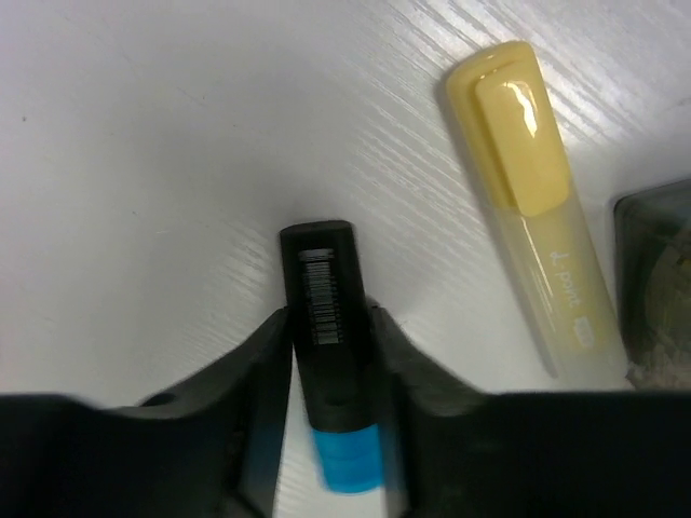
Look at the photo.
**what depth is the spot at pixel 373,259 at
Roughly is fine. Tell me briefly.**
The spot at pixel 373,259 sits about 14 centimetres away.

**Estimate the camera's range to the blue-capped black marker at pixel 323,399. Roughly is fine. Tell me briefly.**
Depth: 13 centimetres.

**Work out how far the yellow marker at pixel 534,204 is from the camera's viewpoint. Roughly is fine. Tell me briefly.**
Estimated at 12 centimetres.

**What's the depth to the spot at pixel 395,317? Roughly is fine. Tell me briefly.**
Estimated at 15 centimetres.

